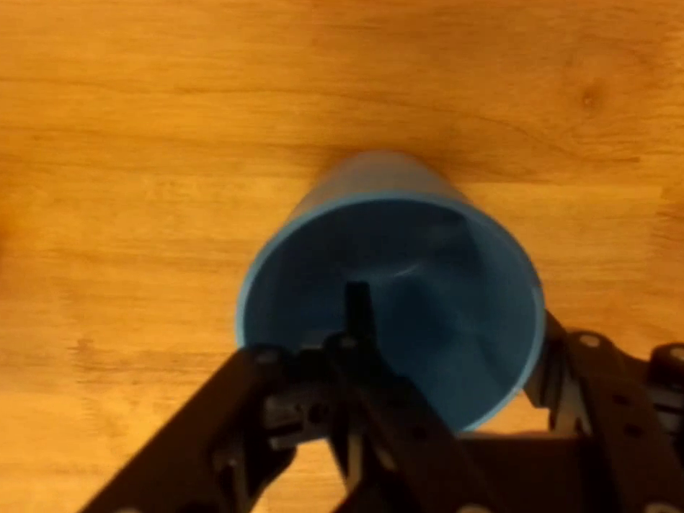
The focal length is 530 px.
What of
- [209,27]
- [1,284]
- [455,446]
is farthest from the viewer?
[1,284]

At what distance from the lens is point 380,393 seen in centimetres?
9.8

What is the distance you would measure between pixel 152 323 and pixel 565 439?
187 mm

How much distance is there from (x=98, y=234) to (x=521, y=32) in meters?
0.18

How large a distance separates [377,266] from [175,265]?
0.09m

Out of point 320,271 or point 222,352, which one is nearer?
point 320,271

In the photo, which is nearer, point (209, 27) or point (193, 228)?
point (209, 27)

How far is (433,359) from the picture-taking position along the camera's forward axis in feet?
0.55

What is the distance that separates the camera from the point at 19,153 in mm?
204

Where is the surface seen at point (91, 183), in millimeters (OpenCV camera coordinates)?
(-98, -29, 208)

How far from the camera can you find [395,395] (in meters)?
0.10

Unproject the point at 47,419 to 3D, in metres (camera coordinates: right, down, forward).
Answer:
(-0.145, 0.080, 0.262)

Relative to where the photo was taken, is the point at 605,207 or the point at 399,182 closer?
the point at 399,182

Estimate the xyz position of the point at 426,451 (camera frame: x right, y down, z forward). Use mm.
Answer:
(13, 30, 81)

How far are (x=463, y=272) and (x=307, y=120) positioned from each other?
0.08 metres

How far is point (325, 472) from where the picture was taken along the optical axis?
0.27 meters

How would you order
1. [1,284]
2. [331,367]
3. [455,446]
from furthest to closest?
[1,284]
[331,367]
[455,446]

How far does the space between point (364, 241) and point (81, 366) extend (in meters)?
0.15

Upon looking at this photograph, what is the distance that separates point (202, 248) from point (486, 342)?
122 mm

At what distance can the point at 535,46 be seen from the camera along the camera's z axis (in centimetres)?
18.1

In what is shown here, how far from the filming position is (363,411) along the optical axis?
95mm

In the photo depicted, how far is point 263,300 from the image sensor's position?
14.5 cm

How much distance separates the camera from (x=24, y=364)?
0.813 ft
